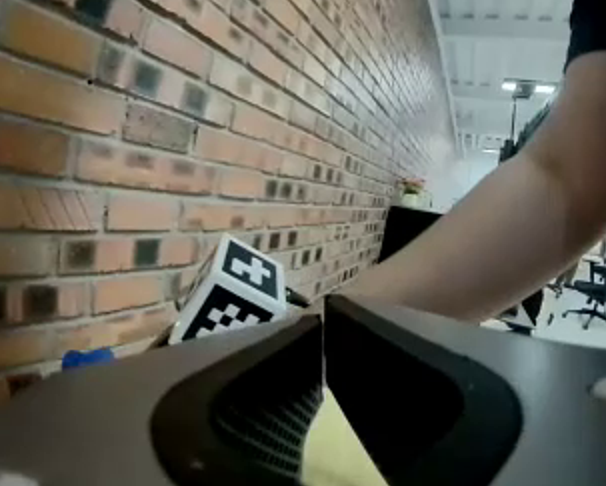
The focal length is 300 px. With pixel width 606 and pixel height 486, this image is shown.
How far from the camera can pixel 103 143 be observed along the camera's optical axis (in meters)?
0.325

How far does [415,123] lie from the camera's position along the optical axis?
5.687 ft

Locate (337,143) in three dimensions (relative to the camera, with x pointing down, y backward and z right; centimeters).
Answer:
(-29.9, -86.9, 10.2)

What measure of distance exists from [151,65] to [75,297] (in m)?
0.320

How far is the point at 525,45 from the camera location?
6.741 feet

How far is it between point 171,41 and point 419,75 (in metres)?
1.754

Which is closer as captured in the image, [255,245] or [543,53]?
[255,245]

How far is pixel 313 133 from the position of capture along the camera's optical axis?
734 millimetres

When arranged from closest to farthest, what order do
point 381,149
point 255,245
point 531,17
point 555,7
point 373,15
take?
point 255,245 → point 373,15 → point 381,149 → point 555,7 → point 531,17

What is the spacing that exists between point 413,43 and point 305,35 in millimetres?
1189

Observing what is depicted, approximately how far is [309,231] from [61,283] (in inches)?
24.28

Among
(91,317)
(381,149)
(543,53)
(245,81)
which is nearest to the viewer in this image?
(91,317)

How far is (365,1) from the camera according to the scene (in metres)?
0.785

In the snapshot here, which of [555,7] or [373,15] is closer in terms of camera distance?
[373,15]

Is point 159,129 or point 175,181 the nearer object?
point 159,129

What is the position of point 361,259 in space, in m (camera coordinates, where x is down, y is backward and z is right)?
(0.076, -1.371, 0.259)

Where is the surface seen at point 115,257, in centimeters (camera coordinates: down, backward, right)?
(3.0, -39.1, -25.5)

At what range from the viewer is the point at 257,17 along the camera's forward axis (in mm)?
450

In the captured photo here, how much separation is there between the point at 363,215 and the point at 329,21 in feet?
2.565

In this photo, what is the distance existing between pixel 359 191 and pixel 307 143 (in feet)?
1.505

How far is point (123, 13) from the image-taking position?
27.3cm

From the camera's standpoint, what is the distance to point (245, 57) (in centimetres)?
46.4

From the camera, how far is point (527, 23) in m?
1.783
